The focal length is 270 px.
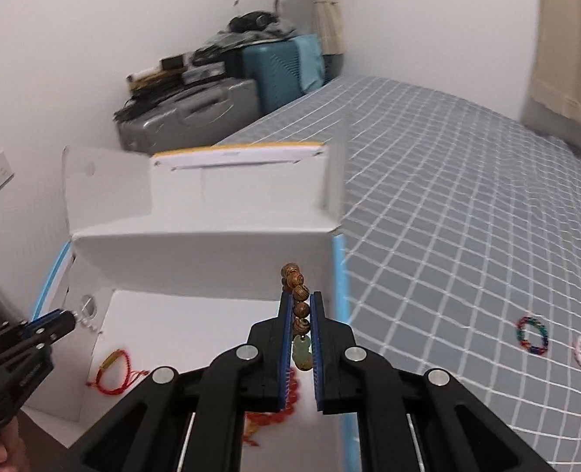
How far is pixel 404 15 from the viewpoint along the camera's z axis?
745 mm

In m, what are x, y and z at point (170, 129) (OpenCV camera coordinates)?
(-0.329, -0.289, 0.638)

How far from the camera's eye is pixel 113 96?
2.137 ft

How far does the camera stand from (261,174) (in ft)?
1.513

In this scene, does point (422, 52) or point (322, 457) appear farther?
point (422, 52)

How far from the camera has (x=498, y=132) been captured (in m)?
0.682

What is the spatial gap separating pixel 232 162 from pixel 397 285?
13.36 inches

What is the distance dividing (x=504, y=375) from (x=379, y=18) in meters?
1.254

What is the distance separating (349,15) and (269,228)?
118.4cm

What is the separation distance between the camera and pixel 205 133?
0.733 m

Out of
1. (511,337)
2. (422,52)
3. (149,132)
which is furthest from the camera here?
(422,52)

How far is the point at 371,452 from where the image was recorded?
1.56 inches

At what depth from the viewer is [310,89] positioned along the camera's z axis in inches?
39.56

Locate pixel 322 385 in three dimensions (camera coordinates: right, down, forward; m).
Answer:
(0.008, 0.041, 0.066)

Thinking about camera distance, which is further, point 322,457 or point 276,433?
point 276,433

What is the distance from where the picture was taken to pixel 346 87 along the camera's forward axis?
0.950 m

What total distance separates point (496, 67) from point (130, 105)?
1314 mm

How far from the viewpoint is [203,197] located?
1.558 feet

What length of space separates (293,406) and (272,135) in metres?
0.668

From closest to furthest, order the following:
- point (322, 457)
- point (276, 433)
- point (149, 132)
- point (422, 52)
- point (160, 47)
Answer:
point (322, 457)
point (276, 433)
point (149, 132)
point (160, 47)
point (422, 52)

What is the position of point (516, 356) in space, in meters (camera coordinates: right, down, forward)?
(0.293, 0.160, 0.230)

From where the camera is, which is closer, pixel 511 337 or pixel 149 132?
pixel 511 337

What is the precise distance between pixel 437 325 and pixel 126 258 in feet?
1.294
